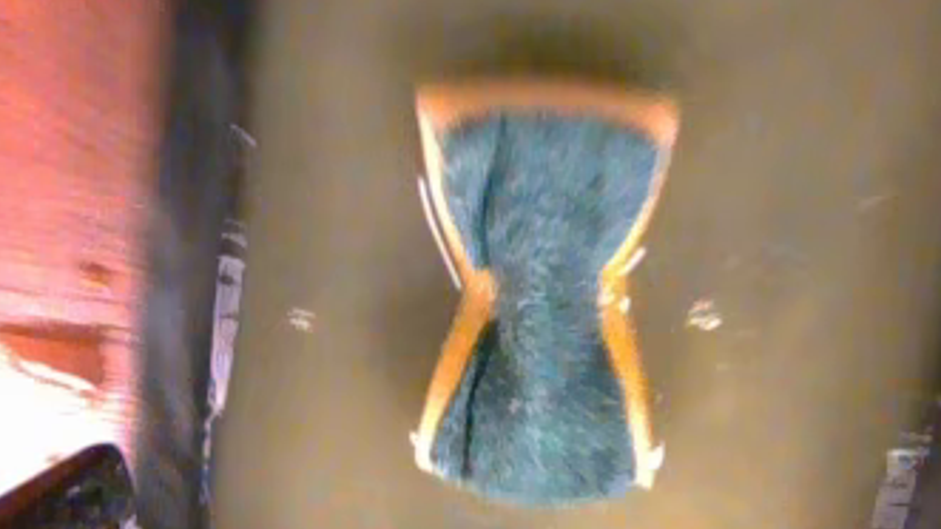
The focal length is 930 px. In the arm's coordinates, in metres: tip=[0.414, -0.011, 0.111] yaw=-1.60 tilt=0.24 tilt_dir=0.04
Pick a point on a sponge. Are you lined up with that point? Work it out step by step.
Sponge: at (544, 152)
Where the gripper would land: (587, 224)
Offset right in the picture ≈ -0.008 m
Offset up in the picture ≈ 0.015 m
Picture right, in the arm's axes = (cos(yaw), sin(yaw)) = (cos(-1.60), sin(-1.60)) = (-0.029, -1.000)
Picture up, in the arm's axes = (-sin(yaw), cos(yaw)) = (1.000, -0.029)
Move = offset right × picture right + offset up × picture up = -0.008 × (-0.029, -1.000) + 0.015 × (1.000, -0.029) = (0.015, 0.008) m
Target = tip + move = (0.414, -0.011) + (0.015, 0.008) = (0.429, -0.003) m
Distance to move = √(0.015² + 0.008²) = 0.017 m
Lined up (within 0.02 m)? 0.017 < 0.02, so yes
